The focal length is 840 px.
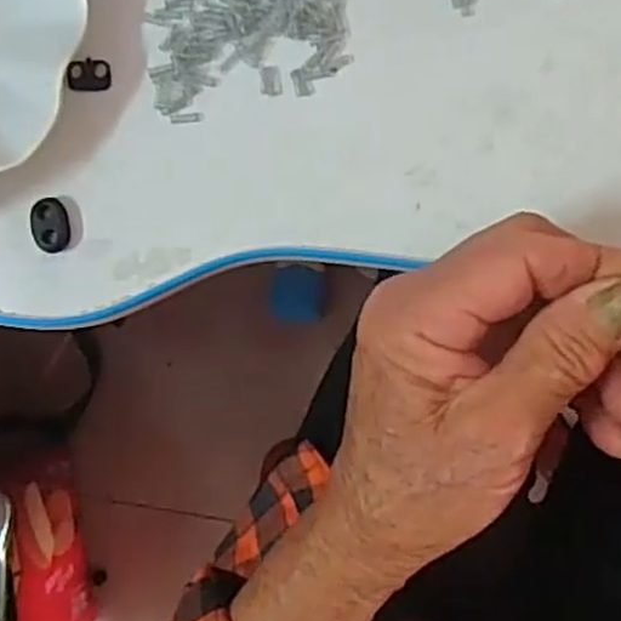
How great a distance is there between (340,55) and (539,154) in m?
0.08

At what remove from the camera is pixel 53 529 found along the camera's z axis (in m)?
0.90

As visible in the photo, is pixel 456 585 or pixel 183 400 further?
pixel 183 400

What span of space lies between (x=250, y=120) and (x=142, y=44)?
5.6cm

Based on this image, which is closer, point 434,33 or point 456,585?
point 434,33

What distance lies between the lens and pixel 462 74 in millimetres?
322

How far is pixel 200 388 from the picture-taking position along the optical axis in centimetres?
101.7

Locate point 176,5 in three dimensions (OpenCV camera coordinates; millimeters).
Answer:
(-54, -123, 332)

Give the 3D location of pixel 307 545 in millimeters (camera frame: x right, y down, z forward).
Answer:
(-1, 76, 276)

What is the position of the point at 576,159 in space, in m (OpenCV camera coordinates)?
(0.097, -0.056, 0.315)

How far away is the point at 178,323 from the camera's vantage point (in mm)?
1005

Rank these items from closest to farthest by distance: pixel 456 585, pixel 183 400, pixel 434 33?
pixel 434 33 → pixel 456 585 → pixel 183 400

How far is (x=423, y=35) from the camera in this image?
0.32 m

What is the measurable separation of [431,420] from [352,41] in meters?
0.16

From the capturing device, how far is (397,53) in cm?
32.5

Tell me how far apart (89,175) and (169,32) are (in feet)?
0.22

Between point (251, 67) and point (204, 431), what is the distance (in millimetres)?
737

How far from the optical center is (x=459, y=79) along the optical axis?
32.2cm

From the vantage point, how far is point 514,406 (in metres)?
0.24

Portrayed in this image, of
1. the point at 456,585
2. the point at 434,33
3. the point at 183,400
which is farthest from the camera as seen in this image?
the point at 183,400

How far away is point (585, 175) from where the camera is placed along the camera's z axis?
1.030 feet

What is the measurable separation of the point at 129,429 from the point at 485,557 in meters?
0.57
